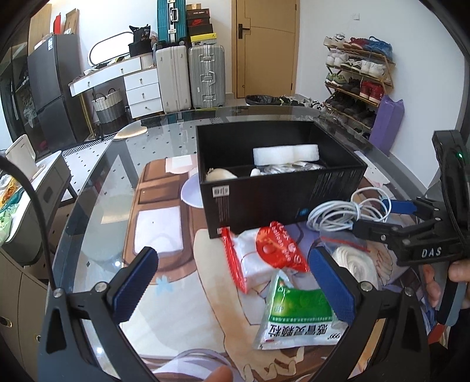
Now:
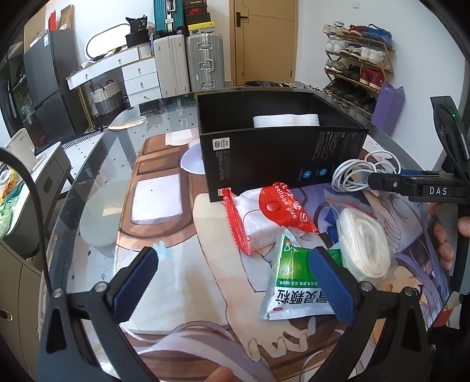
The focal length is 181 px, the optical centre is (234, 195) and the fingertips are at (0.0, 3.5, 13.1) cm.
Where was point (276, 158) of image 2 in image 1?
[274, 200]
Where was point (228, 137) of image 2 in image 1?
[227, 185]
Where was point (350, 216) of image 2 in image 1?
[342, 256]
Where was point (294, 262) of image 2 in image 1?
[286, 301]
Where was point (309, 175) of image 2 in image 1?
[306, 212]
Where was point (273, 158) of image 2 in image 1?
[271, 200]
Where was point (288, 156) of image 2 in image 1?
[285, 198]
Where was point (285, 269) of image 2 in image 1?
[278, 308]
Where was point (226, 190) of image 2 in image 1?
[225, 230]
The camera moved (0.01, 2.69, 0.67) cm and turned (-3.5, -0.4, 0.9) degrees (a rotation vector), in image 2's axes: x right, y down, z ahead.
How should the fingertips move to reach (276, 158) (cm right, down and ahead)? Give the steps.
Match in image 1: (274, 200)
Lens distortion: too large to triangulate
Depth by eye ≈ 15.2 cm
Right of the camera ≈ 3.7 cm
Down from the camera ≈ -3.2 cm
From the fingertips = (right, down, depth) - fingertips = (3.7, -3.2, 15.2) - (0.0, 3.5, 13.1) = (3.7, -6.7, 2.1) cm
Is that point where the fingertips would close? no
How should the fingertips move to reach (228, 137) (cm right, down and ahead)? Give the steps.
Match in image 1: (227, 185)
Lens distortion: small
Corrected for the turn = (227, 185) rotated by (3.5, 0.4, -0.9) degrees = (228, 174)
Shift in y = 174 - 137 = 37 px
Pixels from centre = 174 - 195 = -21 px
Depth = (focal length × move down - pixels from centre × move ahead) / shift = (181 × 2.69 - (-21) × 0.67) / 37 = (486.89 - (-14.07)) / 37 = 500.96 / 37 = 13.5 cm
Right of the camera ≈ -0.5 cm
Down from the camera ≈ -4.5 cm
From the fingertips = (right, down, depth) - fingertips = (-0.5, -4.5, 13.5) - (0.0, 3.5, 13.1) = (-0.5, -8.0, 0.4) cm
Is that point where the fingertips would close? no
